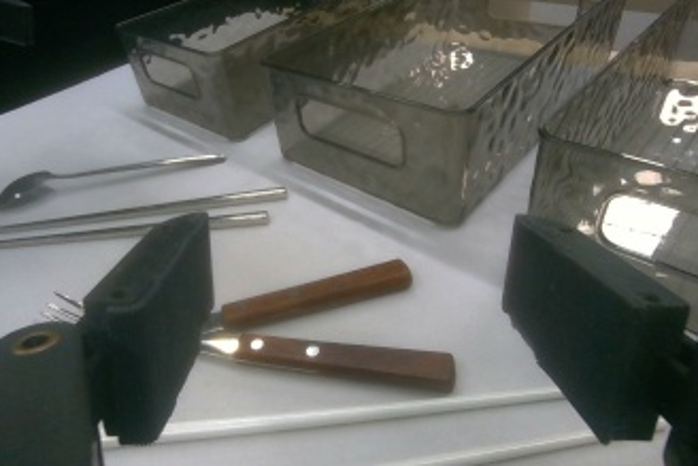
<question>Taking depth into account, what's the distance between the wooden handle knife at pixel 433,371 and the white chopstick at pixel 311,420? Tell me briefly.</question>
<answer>I'd say 0.055 meters.</answer>
